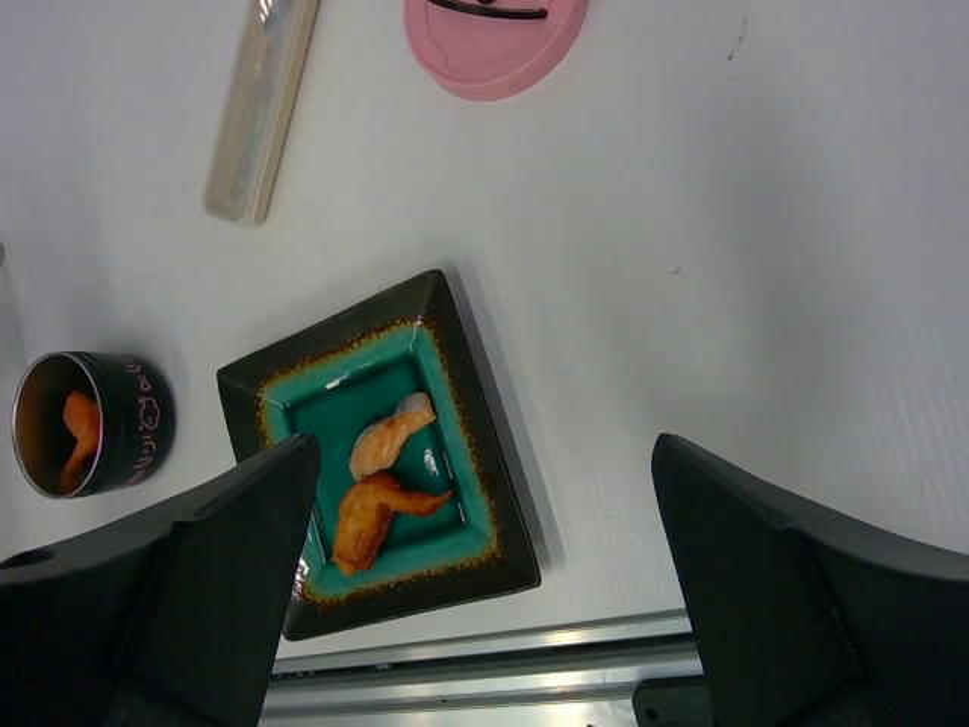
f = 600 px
In order to align with the slim silvery utensil case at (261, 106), should the arm translate left or right? Answer: left
I'm aiming for the lunch box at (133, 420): left or right from here? Answer: left
Please report the left/right offset of the pink lid from the gripper. Answer in mm. Answer: 4 millimeters right
L/R offset to the teal plate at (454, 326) from the tips? Answer in mm. Answer: 20 millimeters left
Tell me how far into the scene the lunch box sits, measured from the camera. Answer in mm. Answer: about 464 millimeters
